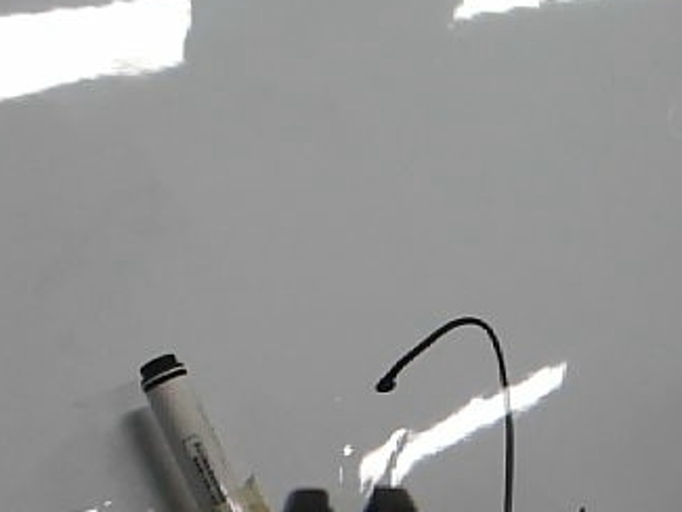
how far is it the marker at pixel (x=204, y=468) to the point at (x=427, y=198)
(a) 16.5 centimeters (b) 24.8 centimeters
a
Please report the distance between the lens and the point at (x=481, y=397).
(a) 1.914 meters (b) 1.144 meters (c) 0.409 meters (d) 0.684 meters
c
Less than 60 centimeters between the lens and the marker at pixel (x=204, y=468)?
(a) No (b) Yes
b
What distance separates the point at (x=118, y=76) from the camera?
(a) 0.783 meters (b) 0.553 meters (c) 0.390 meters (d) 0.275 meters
c
